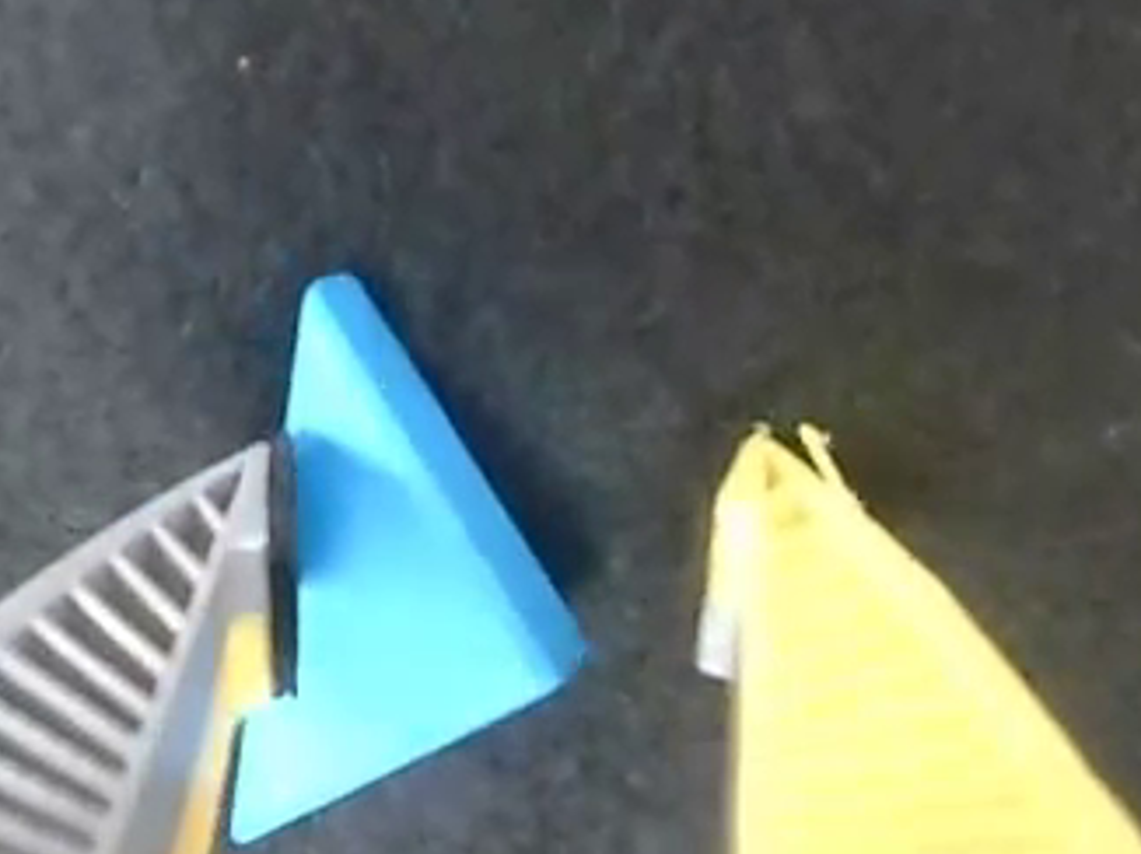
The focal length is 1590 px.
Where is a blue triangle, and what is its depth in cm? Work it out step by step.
Position in the image: (435, 628)
Edge pixels: (297, 559), (557, 595)
Size in the image = sqrt((557 - 297)**2 + (595 - 559)**2) = 262 px
Real size ~ 1.9 cm
Depth = focal length * real size / size in the image = 1590 * 1.9 / 262 = 11.5 cm
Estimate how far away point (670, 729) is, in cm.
11.4
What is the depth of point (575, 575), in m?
0.114
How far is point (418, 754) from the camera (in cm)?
11.5
